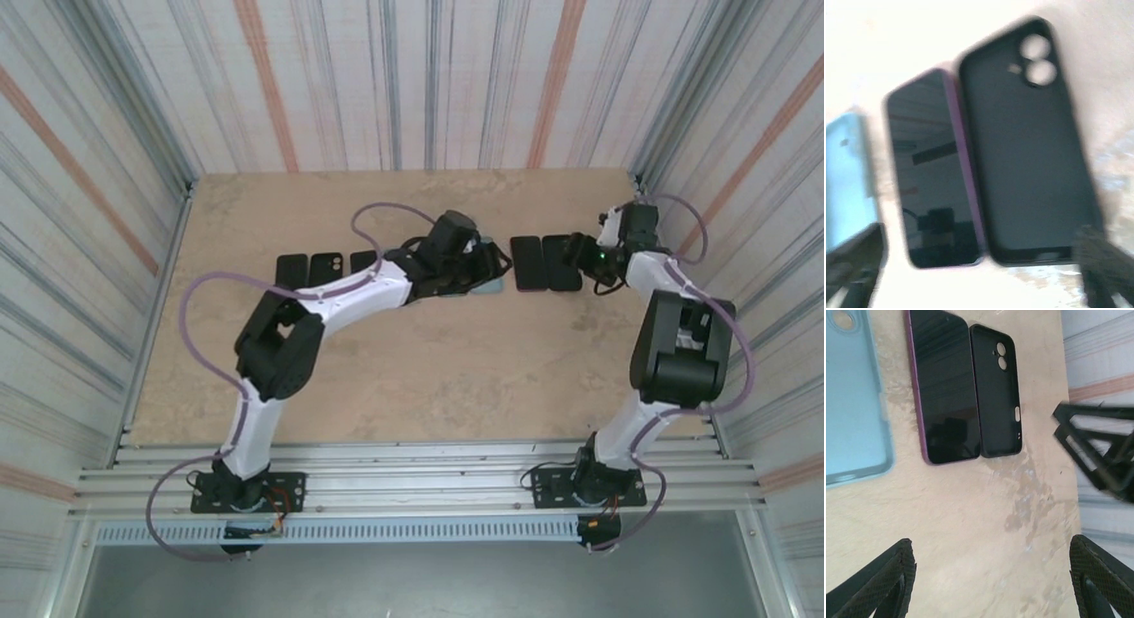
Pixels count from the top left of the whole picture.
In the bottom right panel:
<question>Determine whether the black case at [997, 389] is positioned at a distance of less than 0.6 meters from the camera.</question>
<answer>yep</answer>
<question>What's the camera's distance to the surface at [990, 477]?</question>
<answer>Around 0.293 meters.</answer>
<question>Tell me which of the phone at [945, 393] and the surface at [1082, 361] is more distant from the lens.</question>
<answer>The surface at [1082, 361], by depth.</answer>
<question>distance the surface at [990, 477] and the light-blue case at [833, 406]</question>
<answer>It's about 0.173 meters.</answer>
<question>Less than 0.08 meters between the lens and the light-blue case at [833, 406]?</question>
<answer>nope</answer>
<question>Taking 0.1 meters as the threshold, is the surface at [1121, 601] beyond it from the camera?</question>
<answer>nope</answer>
